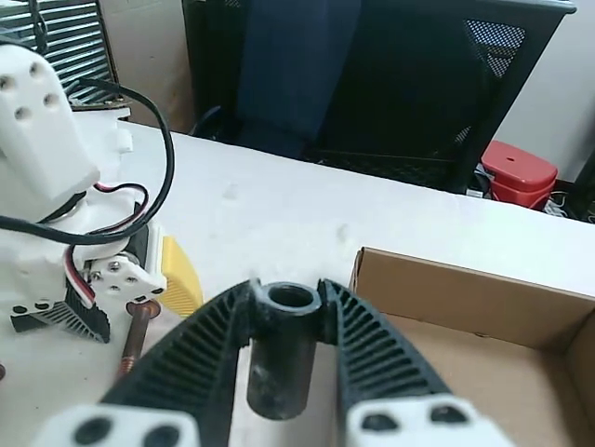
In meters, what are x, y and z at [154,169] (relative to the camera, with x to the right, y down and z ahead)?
(-0.150, -0.053, 0.418)

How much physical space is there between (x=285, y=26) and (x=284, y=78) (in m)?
0.067

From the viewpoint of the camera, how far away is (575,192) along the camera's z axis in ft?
5.911

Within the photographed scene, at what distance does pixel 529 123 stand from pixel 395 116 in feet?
4.096

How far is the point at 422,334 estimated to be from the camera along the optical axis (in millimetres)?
288

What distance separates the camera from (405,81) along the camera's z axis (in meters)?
0.644

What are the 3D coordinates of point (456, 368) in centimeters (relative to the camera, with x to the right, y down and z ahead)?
(9.6, 9.2, 26.7)

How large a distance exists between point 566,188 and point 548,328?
1837 millimetres

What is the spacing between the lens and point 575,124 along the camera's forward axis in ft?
5.431

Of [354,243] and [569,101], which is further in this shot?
[569,101]

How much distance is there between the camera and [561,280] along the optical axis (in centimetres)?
36.1

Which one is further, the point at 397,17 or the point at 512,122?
the point at 512,122

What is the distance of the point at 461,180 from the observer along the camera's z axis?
2.554 ft

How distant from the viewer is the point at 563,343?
0.285 m

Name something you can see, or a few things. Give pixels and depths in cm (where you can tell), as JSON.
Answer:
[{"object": "sleeve", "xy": [280, 368]}, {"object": "cardboard box", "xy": [446, 298], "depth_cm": 28.3}]

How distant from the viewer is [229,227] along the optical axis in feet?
1.152

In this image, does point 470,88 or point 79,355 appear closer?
point 79,355

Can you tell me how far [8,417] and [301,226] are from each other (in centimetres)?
23.5
